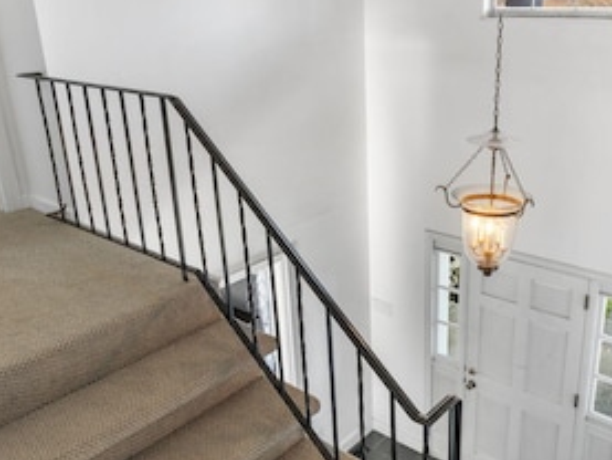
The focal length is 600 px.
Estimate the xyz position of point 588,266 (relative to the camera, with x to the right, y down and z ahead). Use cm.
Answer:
(204, 26, 405)

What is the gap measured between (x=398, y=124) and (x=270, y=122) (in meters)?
1.11

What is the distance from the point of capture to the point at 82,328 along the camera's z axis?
256cm

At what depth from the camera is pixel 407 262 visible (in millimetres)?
5180

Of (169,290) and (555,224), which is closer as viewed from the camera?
(169,290)

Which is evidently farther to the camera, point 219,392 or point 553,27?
point 553,27

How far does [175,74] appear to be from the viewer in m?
3.82

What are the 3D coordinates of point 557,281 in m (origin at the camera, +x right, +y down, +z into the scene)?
(1.91, 0.39, 4.27)

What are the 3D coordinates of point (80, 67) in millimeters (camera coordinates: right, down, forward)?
(-1154, -867, 3444)

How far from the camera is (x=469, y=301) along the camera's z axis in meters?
4.87

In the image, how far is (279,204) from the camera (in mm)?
4583

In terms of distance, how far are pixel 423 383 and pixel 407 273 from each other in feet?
3.47

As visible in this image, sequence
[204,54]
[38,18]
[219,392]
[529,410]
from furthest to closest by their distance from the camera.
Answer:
[529,410]
[204,54]
[38,18]
[219,392]

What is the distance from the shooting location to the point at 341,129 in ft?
16.1

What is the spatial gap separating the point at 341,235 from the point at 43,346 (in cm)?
299

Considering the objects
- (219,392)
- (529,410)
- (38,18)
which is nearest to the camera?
(219,392)

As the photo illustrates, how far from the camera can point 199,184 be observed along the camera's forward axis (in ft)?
13.3

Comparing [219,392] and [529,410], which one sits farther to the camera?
[529,410]

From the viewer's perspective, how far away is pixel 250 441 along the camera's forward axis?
2506mm

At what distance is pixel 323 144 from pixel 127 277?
225 centimetres

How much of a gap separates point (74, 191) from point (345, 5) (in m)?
2.44

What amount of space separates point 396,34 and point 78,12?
233 cm

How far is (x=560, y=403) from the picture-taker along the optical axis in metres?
4.51
